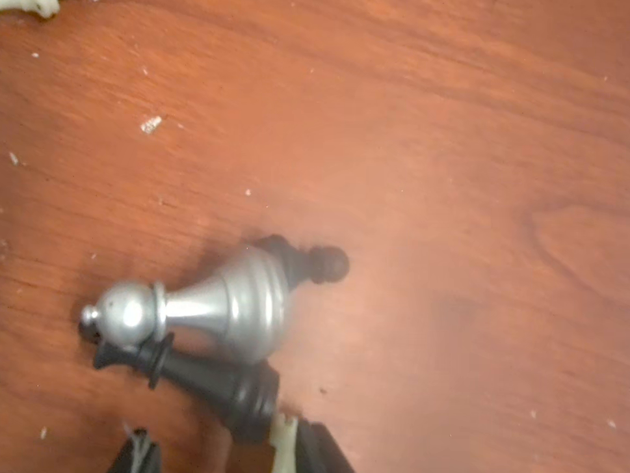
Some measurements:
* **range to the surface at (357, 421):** 5.0 in
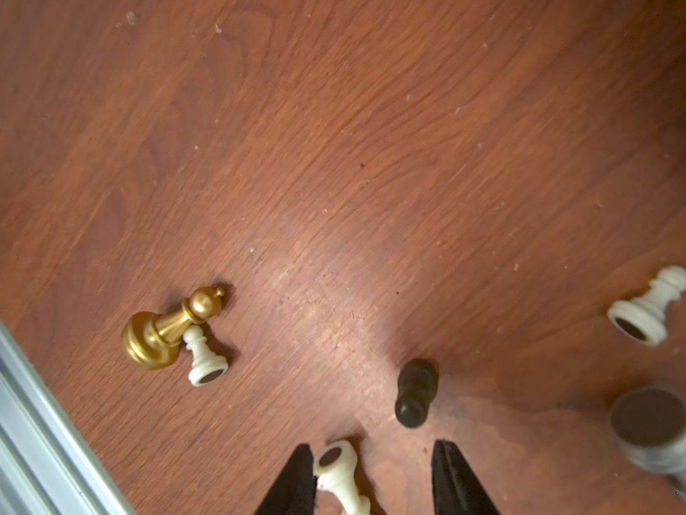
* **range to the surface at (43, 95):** 7.5 in
